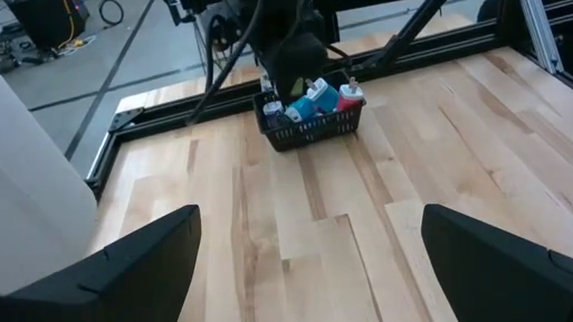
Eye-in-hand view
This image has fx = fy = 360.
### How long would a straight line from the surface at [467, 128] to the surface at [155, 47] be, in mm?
Roughly 3404 mm.

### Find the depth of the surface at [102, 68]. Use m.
Roughly 3.287 m.

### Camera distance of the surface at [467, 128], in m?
Roughly 0.501 m.

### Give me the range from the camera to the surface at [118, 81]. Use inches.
Roughly 118.2 in.

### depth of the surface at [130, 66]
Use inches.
Roughly 125.0 in.

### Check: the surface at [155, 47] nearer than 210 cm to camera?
No.

